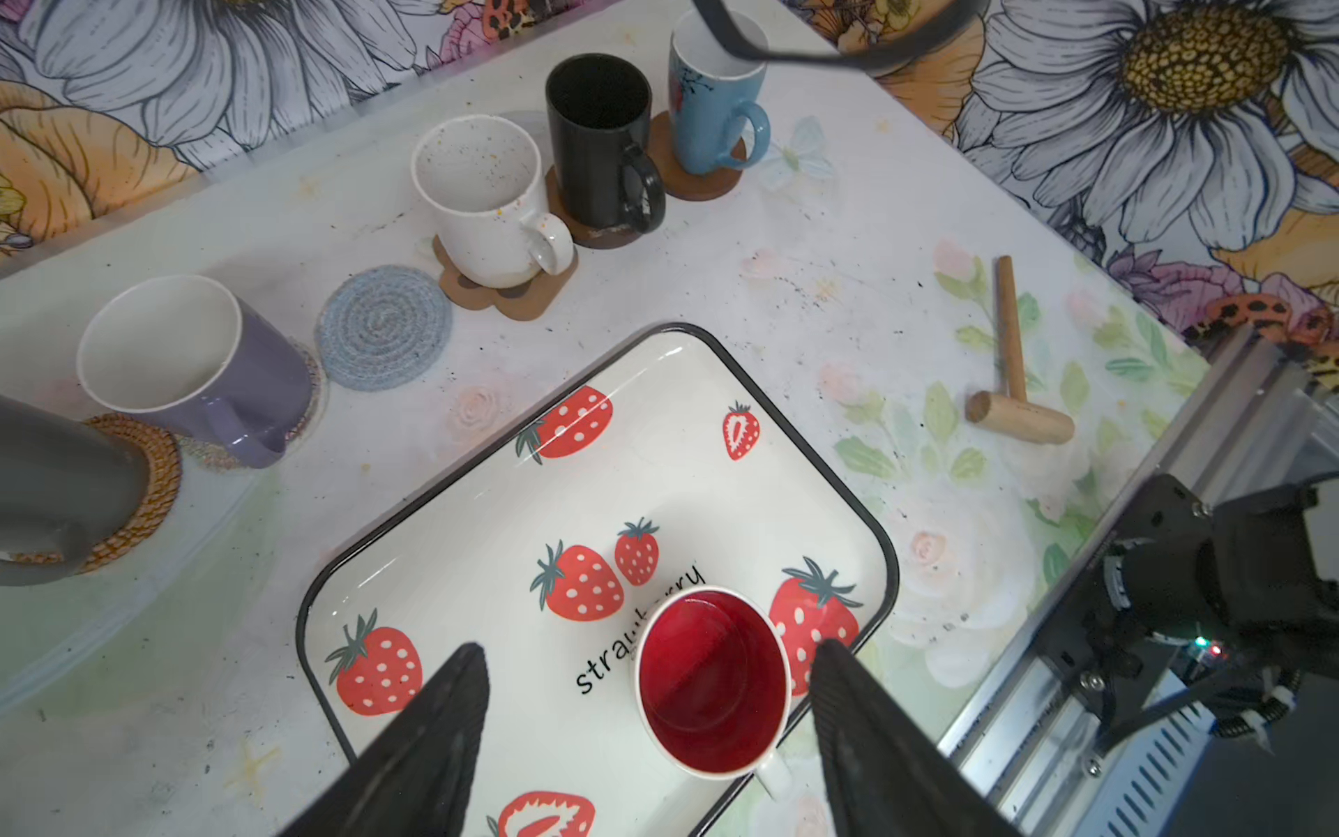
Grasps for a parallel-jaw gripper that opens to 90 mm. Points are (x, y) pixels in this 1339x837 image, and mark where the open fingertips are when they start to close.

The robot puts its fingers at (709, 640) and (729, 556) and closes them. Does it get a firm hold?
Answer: Yes

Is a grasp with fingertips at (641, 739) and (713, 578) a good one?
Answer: Yes

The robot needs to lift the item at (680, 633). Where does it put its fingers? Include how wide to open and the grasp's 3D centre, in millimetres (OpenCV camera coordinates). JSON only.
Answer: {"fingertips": [[684, 783], [788, 644]], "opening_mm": 89, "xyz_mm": [49, 162, 266]}

